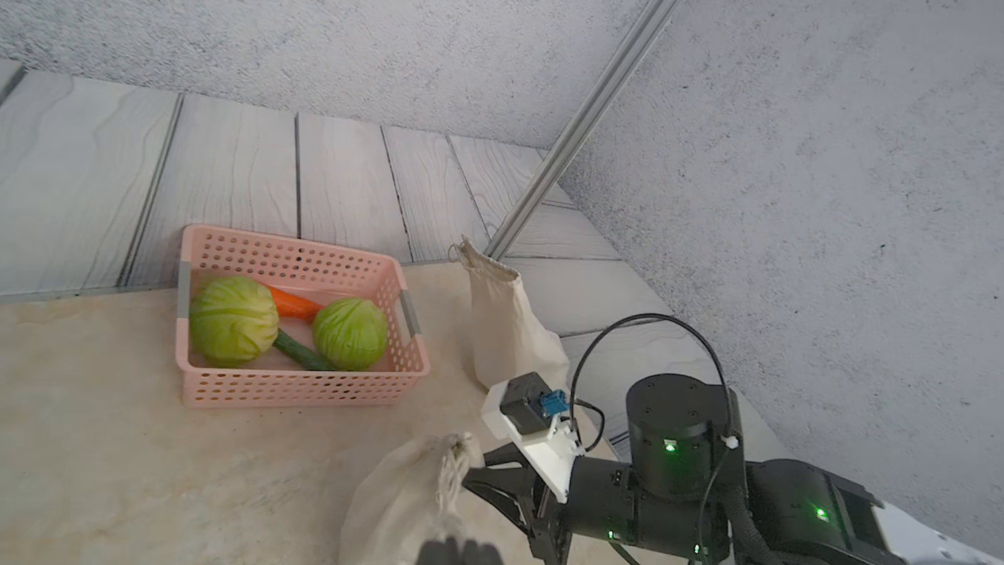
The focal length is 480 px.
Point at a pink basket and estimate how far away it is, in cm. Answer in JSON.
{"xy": [320, 271], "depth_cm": 69.3}
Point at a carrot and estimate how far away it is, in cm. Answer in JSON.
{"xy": [292, 306], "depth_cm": 65.4}
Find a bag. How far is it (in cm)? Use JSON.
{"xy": [496, 309], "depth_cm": 65.2}
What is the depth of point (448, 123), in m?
0.74
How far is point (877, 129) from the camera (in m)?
0.61
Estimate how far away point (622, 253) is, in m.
0.89
